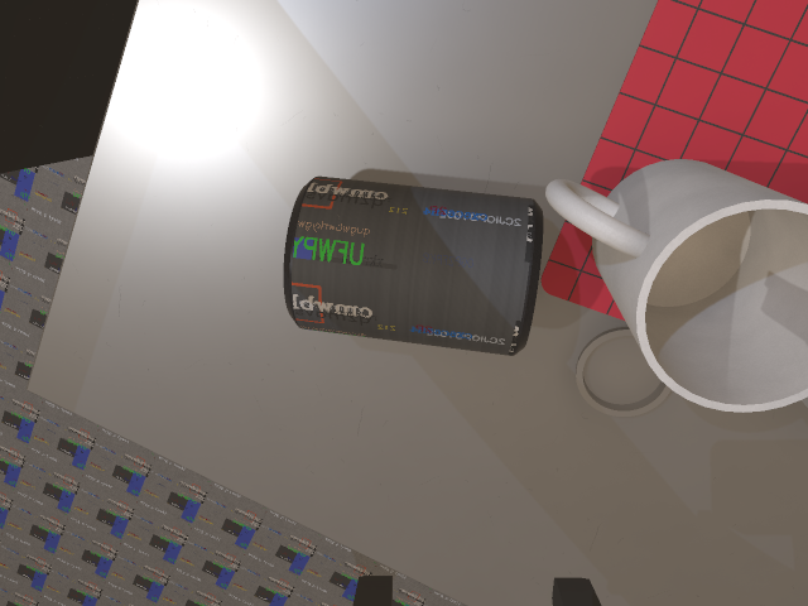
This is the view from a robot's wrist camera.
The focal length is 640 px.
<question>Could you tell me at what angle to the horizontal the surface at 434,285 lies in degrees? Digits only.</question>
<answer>5</answer>
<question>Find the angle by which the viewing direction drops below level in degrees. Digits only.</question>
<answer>69</answer>
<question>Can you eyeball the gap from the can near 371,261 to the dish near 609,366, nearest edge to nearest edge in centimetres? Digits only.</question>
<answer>4.1</answer>
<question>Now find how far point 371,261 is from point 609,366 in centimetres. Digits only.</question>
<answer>15.5</answer>
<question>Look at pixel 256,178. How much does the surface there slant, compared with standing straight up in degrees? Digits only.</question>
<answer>90</answer>
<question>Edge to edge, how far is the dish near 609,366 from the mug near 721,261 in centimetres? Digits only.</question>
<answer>1.1</answer>
